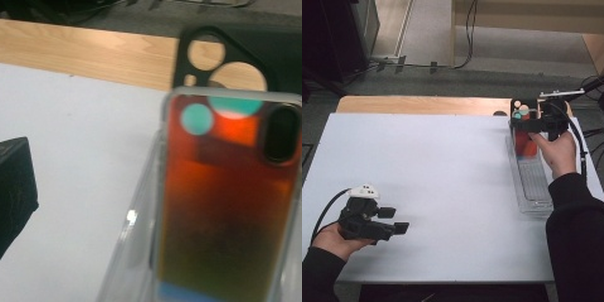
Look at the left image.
Query: Depth reading at the point at x=87, y=205 (cm)? Digits only.
Result: 23.2
Query: What's the spatial distance between the point at x=166, y=18 and the point at x=145, y=115 (cm)? Digits only.
Result: 118.9
Query: Please tell me the depth of the point at x=109, y=64 as seen from the camera. [cm] Digits only.
Result: 34.0
Query: how far away is the point at x=145, y=115 from the camera in this shot
[cm] Digits only.
Result: 26.8
Query: What is the true 3D distance from the point at x=244, y=83 to the point at x=81, y=115 (cm)? Digits only.
Result: 17.4
Query: Do you think the point at x=166, y=18 or the point at x=24, y=108 is closer to the camera?
Result: point at x=24, y=108
Query: Camera-to-point at x=244, y=83 range (cm)? Digits only.
Result: 28.6
